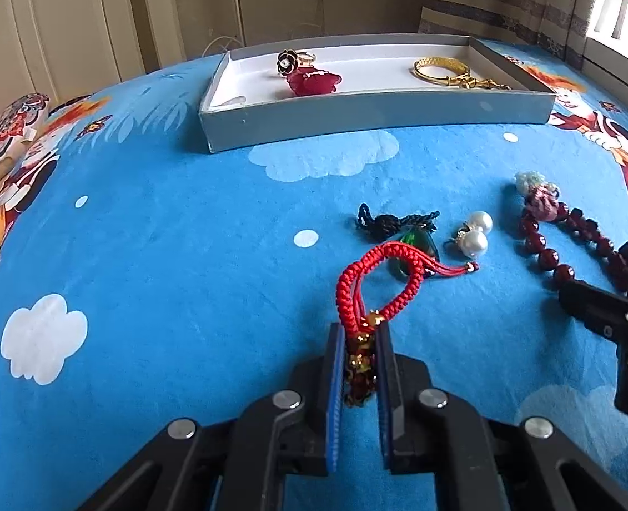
What's the depth of the bed at (167, 273) in this frame? Use centimetres. A rough figure will do.
17 centimetres

Which of the surface at (522, 150) and the surface at (348, 492) is at the front, depth-wise?
the surface at (348, 492)

What is the distance between the camera and the surface at (211, 268)? Use centimetres. A rough figure will do.
17 centimetres

